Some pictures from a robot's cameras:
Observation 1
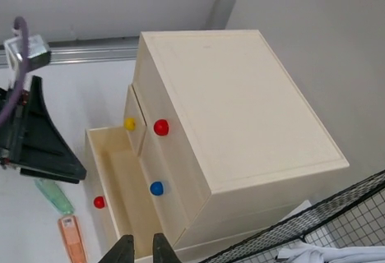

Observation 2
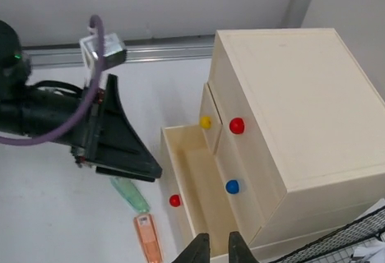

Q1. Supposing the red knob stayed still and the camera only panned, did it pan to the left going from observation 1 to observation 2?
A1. yes

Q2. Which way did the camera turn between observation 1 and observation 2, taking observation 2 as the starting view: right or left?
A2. right

